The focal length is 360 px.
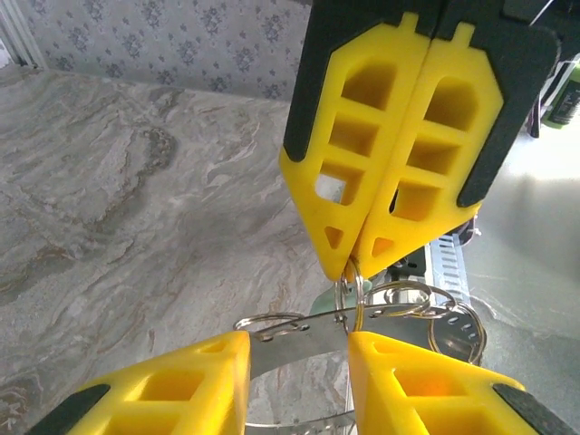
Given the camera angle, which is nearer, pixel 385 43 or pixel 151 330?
pixel 385 43

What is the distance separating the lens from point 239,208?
18.55 inches

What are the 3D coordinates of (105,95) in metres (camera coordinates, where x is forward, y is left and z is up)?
(0.637, 0.342, 0.222)

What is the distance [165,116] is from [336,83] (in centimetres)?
58.9

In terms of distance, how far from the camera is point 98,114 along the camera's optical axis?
59.7 cm

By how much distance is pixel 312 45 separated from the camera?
3.10 inches

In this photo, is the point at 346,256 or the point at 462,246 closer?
the point at 346,256

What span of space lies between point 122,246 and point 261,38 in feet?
1.509

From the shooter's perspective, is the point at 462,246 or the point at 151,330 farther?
the point at 462,246

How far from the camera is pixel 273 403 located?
1.039 feet

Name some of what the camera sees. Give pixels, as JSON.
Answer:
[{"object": "key", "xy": [322, 300]}]

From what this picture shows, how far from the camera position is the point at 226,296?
38.5cm

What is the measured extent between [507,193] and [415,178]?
0.518 metres

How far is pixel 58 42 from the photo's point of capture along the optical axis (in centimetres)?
73.3

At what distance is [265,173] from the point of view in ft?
1.706

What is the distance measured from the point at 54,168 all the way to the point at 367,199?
1.815ft

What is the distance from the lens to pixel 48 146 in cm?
53.5

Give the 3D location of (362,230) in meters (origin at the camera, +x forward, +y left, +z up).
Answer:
(0.094, -0.018, -0.003)
